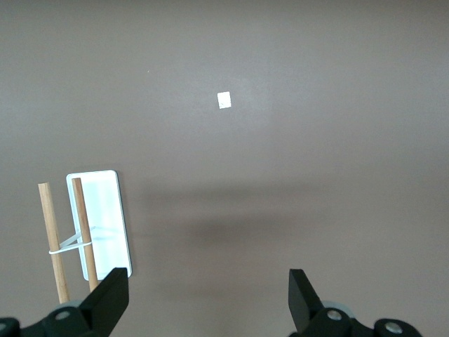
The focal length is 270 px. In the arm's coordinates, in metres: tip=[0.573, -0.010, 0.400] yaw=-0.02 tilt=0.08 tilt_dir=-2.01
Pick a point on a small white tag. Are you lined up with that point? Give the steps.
Small white tag: pixel (223, 96)
Going straight down, the gripper lands at: (228, 169)
Error right in the image ≈ -0.007 m
Error up in the image ≈ 0.146 m
Image right, in the arm's axes = (cos(yaw), sin(yaw)) = (cos(-0.02), sin(-0.02)) = (1.000, -0.020)
Image up, in the arm's axes = (-sin(yaw), cos(yaw)) = (0.020, 1.000)
Move = error right × image right + error up × image up = -0.007 × (1.000, -0.020) + 0.146 × (0.020, 1.000) = (-0.004, 0.146) m
Goal = tip + move = (0.573, -0.010) + (-0.004, 0.146) = (0.569, 0.136) m
Length of the move = √((-0.004)² + 0.146²) = 0.146 m
Lined up (within 0.02 m)? 0.146 ≥ 0.02, so no
